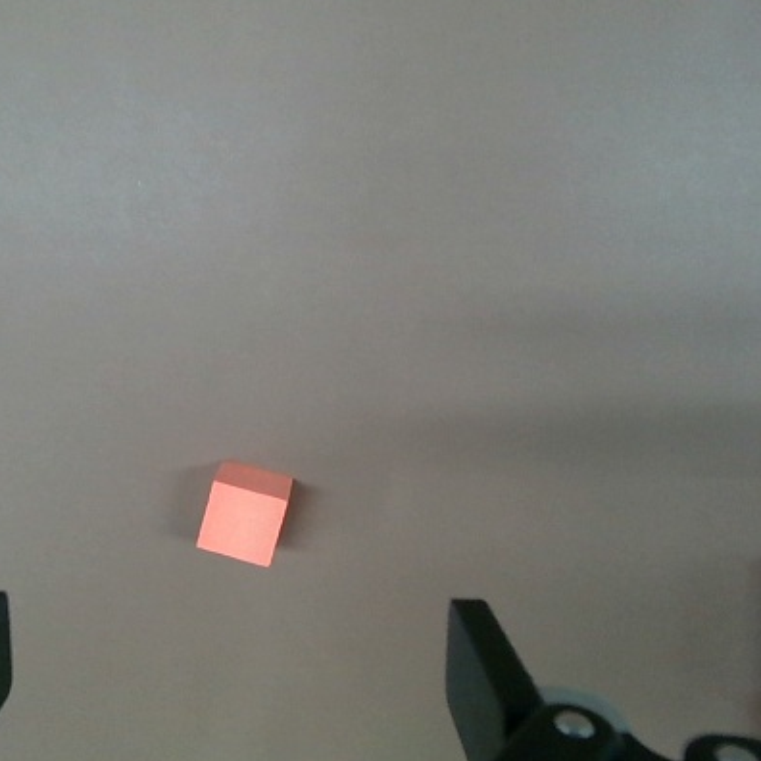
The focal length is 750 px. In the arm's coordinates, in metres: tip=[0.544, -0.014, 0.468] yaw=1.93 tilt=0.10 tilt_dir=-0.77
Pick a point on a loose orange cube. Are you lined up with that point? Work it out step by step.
Loose orange cube: at (245, 514)
Spot straight below the gripper: (313, 356)
Offset right in the picture ≈ -0.055 m
Offset up in the picture ≈ -0.120 m
Picture right, in the arm's axes = (cos(yaw), sin(yaw)) = (cos(1.93), sin(1.93)) = (-0.352, 0.936)
Picture up, in the arm's axes = (-sin(yaw), cos(yaw)) = (-0.936, -0.352)
Move = offset right × picture right + offset up × picture up = -0.055 × (-0.352, 0.936) + (-0.120) × (-0.936, -0.352) = (0.132, -0.009) m
New position = tip + move = (0.544, -0.014) + (0.132, -0.009) = (0.676, -0.023) m
Length of the move = √(0.132² + (-0.009)²) = 0.132 m
Lined up (within 0.02 m)? 0.132 ≥ 0.02, so no
